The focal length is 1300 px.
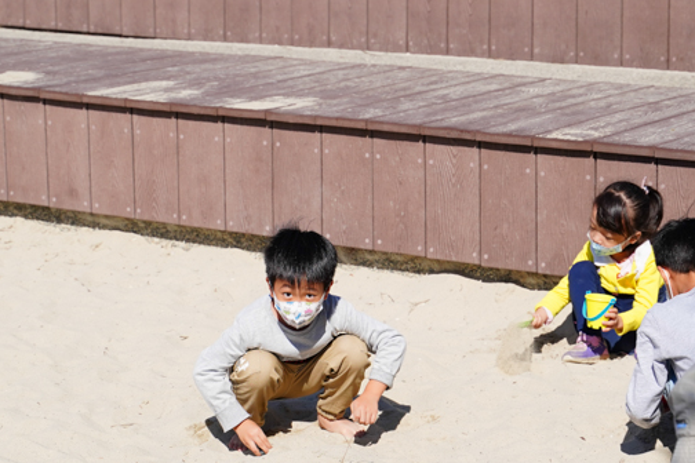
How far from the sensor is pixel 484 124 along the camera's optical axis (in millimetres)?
5589

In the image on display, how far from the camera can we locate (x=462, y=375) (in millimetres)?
4921

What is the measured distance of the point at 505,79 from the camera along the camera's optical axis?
23.2ft

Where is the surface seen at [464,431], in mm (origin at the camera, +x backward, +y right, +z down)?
(-4455, 401, 690)

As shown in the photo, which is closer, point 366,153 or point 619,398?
point 619,398

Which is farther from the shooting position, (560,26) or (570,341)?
(560,26)

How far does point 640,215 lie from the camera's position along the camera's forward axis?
184 inches

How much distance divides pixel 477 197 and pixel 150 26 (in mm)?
4452

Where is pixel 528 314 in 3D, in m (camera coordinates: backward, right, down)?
(-5.31, 0.74, 0.34)

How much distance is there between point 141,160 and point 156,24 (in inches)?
122

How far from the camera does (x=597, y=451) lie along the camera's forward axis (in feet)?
13.9

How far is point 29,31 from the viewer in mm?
9794

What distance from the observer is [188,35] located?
9149 mm

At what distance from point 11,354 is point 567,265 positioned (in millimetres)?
2287

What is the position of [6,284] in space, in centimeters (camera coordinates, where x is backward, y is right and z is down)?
(-612, -160, 25)

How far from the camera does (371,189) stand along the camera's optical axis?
577 cm

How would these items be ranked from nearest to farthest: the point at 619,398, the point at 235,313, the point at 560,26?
the point at 619,398
the point at 235,313
the point at 560,26

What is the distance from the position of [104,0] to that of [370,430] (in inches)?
227

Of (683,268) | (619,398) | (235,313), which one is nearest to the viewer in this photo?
(683,268)

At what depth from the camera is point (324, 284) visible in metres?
4.18

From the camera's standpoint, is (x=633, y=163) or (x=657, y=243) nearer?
(x=657, y=243)

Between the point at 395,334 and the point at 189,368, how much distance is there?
1.10 meters

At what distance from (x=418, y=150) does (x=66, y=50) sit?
11.3ft
